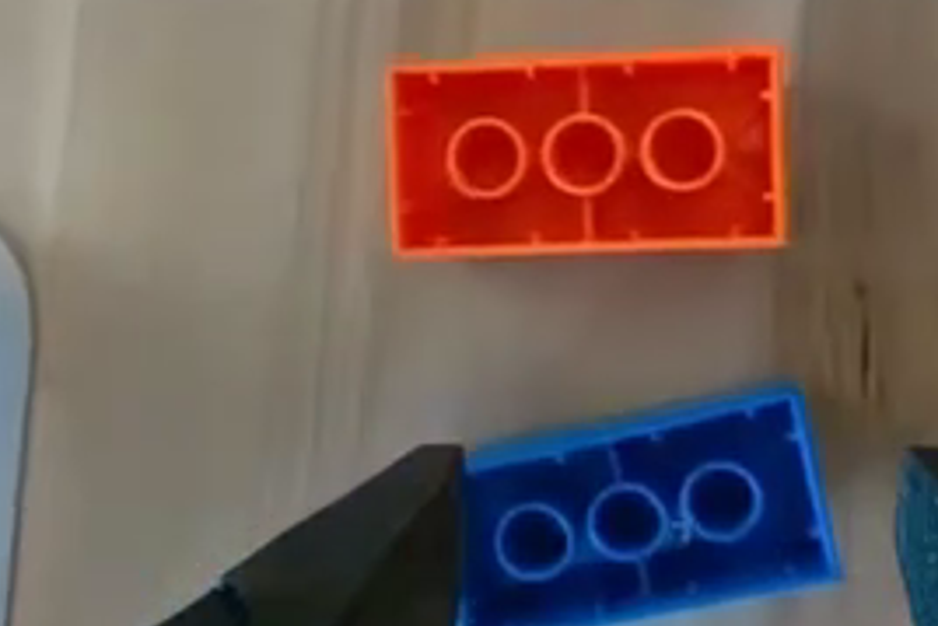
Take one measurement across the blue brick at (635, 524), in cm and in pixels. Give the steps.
Physical size ≈ 3.3 cm
Edge pixels: (615, 420), (653, 612)
Apparent size = sqrt((653 - 615)^2 + (612 - 420)^2) = 196 px
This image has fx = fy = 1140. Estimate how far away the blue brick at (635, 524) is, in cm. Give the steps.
Distance = focal length * physical size / apparent size = 1140 * 3.3 / 196 = 19.2 cm
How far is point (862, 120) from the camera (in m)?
0.199
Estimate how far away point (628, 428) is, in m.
0.186
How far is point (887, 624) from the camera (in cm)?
20.4
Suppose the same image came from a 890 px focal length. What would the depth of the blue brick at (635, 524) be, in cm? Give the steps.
Distance = focal length * physical size / apparent size = 890 * 3.3 / 196 = 15.0 cm
